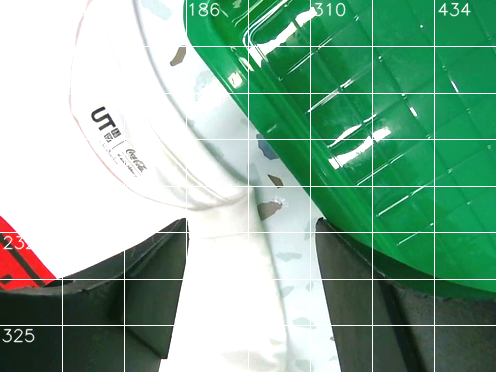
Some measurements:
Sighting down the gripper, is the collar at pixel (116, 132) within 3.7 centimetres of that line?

no

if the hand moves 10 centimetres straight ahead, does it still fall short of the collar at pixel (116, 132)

no

